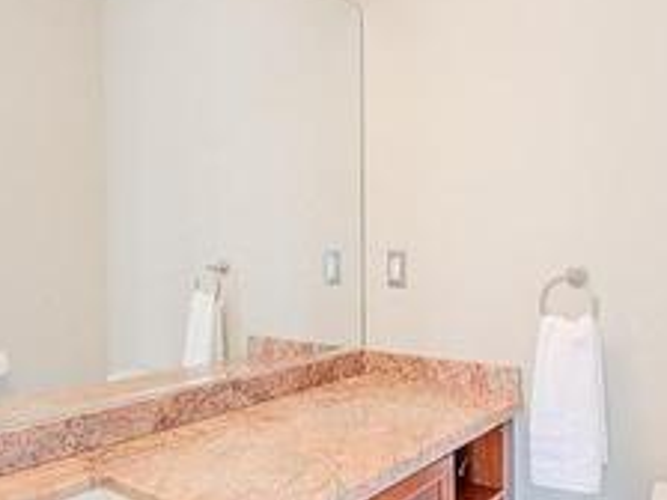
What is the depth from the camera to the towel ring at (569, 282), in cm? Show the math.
Edges: (538, 300), (599, 301)
Physical size parallel to the image plane ≈ 15.5 cm
Apparent size = √((599 - 538)² + (301 - 300)²) = 61 px
Focal length ≈ 570 px
Depth = focal length × physical size / apparent size = 570 × 15.5 / 61 = 144.8 cm
